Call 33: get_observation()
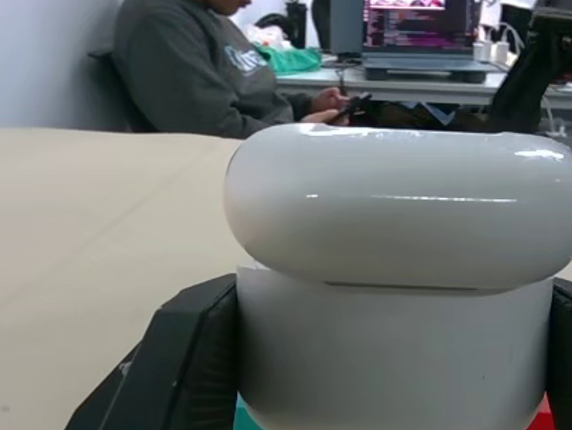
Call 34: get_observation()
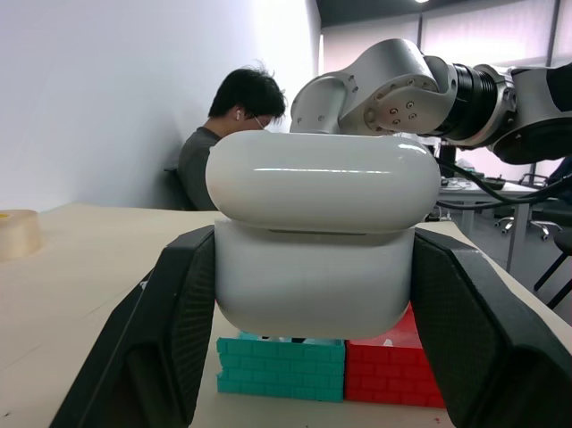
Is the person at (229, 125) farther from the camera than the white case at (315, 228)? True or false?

True.

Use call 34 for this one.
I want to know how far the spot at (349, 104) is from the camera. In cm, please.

27.0

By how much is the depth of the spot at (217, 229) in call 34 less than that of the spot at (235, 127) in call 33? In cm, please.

86.5

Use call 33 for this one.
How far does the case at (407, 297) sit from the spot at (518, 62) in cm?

17.7

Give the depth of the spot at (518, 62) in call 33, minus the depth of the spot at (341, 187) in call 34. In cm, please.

14.5

